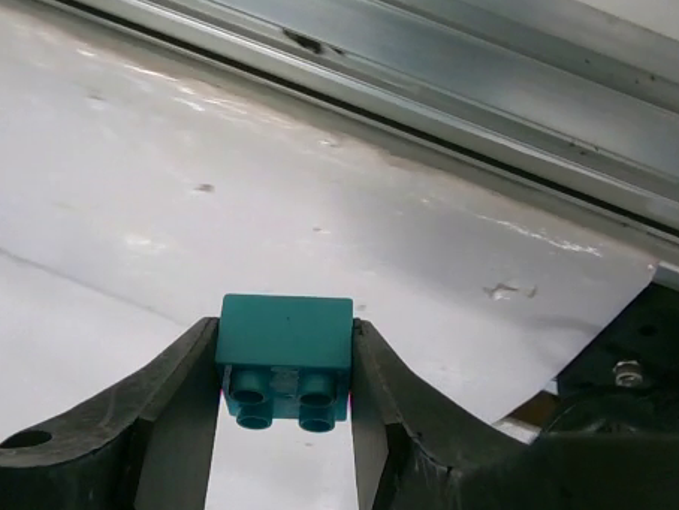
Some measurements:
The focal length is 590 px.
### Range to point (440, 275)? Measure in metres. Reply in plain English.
The distance from the camera to point (440, 275) is 0.243 metres.

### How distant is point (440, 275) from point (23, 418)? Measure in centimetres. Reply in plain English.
The real-world distance between point (23, 418) and point (440, 275) is approximately 36.6 centimetres.

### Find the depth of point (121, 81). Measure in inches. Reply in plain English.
Point (121, 81) has a depth from the camera of 8.5 inches.

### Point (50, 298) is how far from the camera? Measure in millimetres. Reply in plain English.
Point (50, 298) has a depth from the camera of 328 millimetres.

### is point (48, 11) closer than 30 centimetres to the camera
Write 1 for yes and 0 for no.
1

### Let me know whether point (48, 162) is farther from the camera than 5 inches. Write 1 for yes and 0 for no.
1

